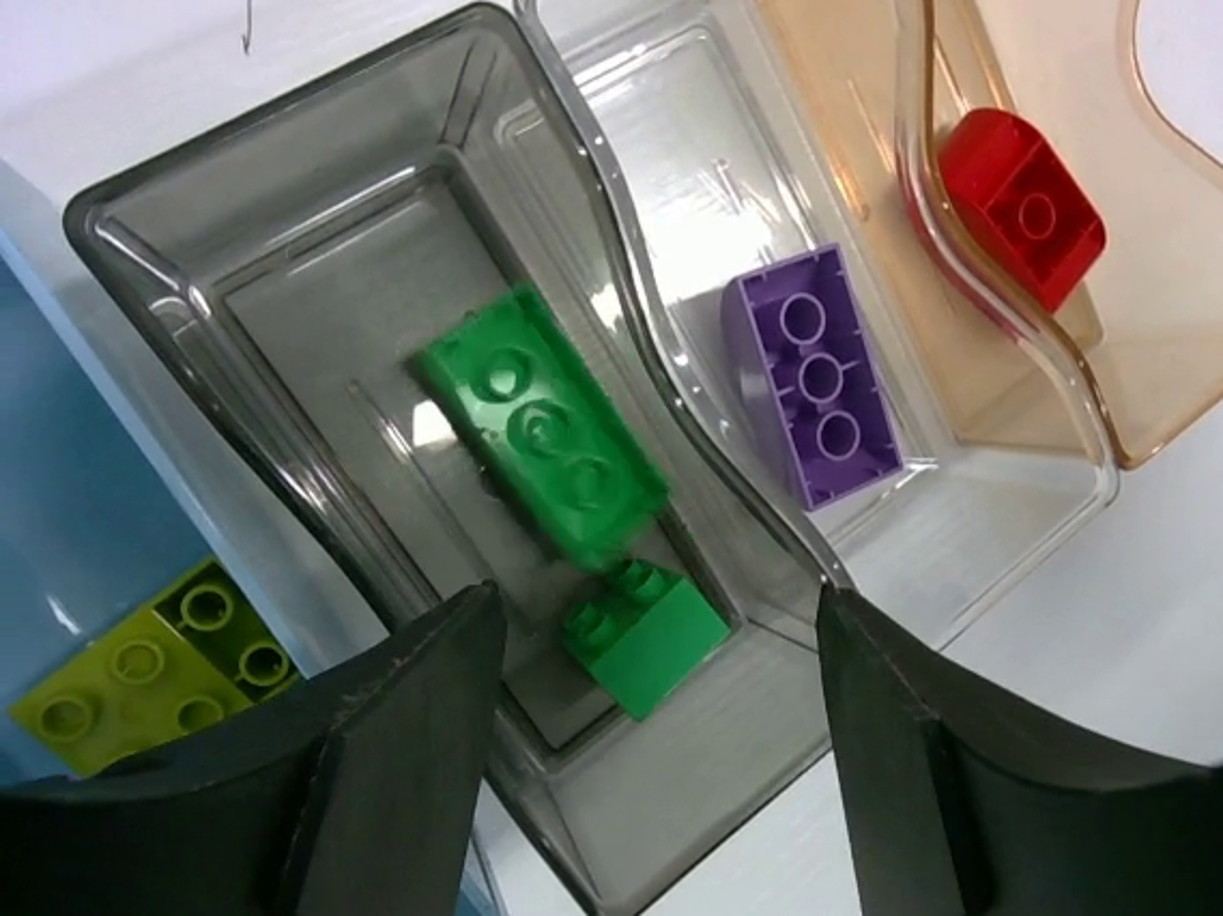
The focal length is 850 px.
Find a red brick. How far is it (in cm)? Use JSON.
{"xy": [1022, 205], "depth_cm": 24.0}
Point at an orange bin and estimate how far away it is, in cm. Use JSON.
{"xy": [1204, 263], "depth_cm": 24.0}
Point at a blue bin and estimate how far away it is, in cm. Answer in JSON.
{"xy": [65, 478], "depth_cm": 17.7}
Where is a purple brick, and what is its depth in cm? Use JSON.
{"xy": [817, 381], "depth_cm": 22.5}
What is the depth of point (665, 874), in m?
0.168
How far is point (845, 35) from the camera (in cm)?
24.0
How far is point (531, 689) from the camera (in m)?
0.221
